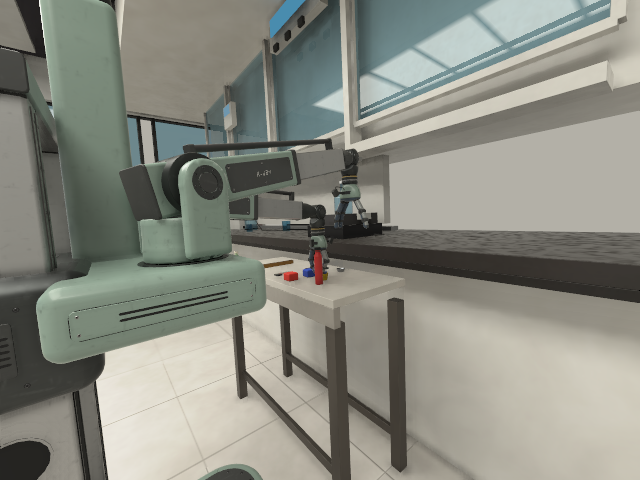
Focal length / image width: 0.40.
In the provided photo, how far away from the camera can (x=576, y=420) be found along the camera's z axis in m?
0.860

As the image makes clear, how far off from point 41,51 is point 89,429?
16.038 feet

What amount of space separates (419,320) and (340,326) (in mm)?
540

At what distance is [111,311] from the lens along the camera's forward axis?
1.084ft

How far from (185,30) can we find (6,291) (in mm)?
2834

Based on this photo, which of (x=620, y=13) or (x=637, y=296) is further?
(x=620, y=13)

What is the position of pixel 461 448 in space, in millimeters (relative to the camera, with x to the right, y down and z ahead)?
(607, 894, 1169)

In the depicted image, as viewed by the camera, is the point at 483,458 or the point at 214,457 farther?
the point at 214,457

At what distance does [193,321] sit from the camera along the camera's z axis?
1.282 ft

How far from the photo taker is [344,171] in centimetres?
99.1

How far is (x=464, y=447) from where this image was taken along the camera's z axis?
45.58 inches

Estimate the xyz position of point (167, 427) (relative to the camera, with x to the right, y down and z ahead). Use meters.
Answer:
(-0.843, 1.036, 1.507)

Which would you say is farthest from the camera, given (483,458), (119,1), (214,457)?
(119,1)

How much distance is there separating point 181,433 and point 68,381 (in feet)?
4.756

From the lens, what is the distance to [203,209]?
43.4cm

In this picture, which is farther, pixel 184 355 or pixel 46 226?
pixel 184 355

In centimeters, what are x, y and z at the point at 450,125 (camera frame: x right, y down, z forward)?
(58.3, -51.1, 121.7)

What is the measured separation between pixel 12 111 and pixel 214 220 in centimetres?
26.8

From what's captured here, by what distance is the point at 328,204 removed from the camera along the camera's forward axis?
234.0 cm

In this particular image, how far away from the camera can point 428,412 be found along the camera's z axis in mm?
1280

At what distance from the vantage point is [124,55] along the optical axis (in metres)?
2.633

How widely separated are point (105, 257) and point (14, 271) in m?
0.187

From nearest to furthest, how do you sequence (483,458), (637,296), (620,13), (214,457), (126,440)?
1. (637,296)
2. (620,13)
3. (483,458)
4. (214,457)
5. (126,440)
